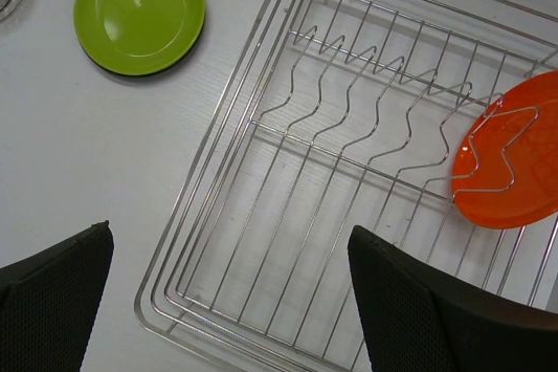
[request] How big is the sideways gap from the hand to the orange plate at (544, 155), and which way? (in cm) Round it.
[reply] Right 25 centimeters
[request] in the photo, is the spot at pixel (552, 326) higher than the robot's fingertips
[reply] No
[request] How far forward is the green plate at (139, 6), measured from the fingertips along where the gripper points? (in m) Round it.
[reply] 0.38 meters
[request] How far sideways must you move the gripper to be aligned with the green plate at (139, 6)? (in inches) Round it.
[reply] Left 5 inches
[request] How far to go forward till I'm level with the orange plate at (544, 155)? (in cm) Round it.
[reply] 15 centimeters
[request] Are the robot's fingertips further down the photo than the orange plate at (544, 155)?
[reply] Yes
